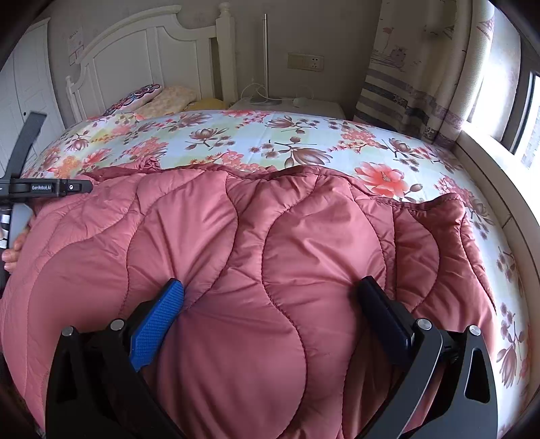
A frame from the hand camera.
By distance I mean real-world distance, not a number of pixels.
Measured point to point, the spot at x=282, y=57 and the spot at x=129, y=265 are 107.6 cm apart.
The spot at x=282, y=57 sits deeper in the scene than the spot at x=129, y=265, by 66.9 cm.
From the lens, the spot at x=231, y=198 is about 13.9 cm away.
From where the picture was taken, the spot at x=300, y=301 is about 9.7 cm away.
The estimated depth of the spot at x=430, y=160 from the camera is 28.5 cm.
From the lens, the spot at x=383, y=177 is about 23.7 cm away.
Along the camera's viewing axis, the spot at x=225, y=104 is 91.9 cm out.
Straight-line distance, the spot at x=225, y=104 to the spot at x=231, y=198: 99.6 cm.
